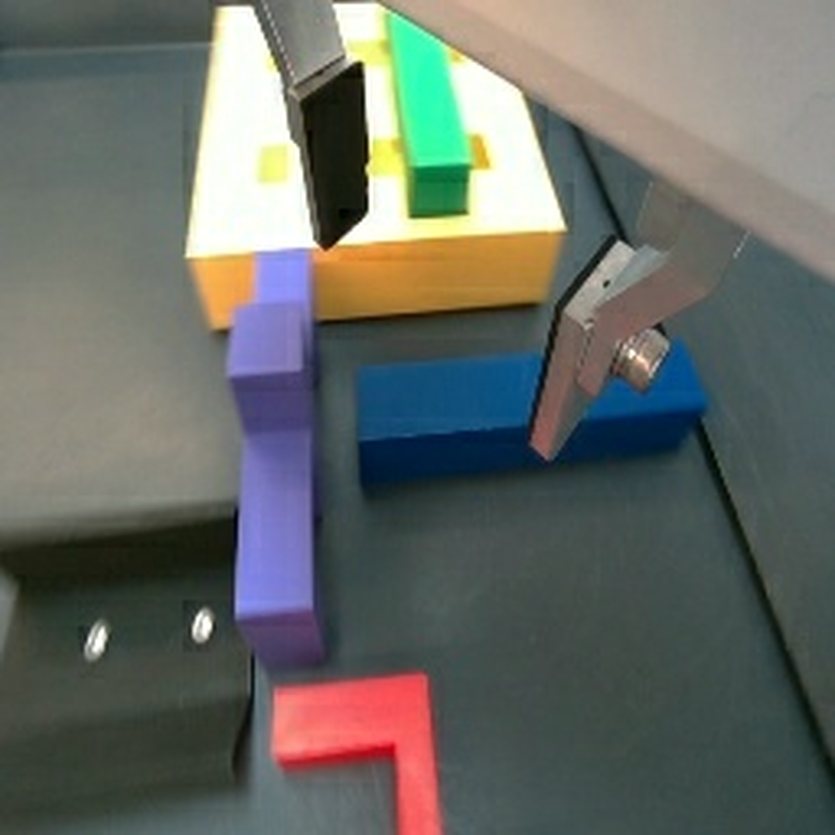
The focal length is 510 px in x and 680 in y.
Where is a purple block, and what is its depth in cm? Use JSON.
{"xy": [275, 614], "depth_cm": 20.1}
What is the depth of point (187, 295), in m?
0.356
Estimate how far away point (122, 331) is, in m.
0.341
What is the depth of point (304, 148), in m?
0.149
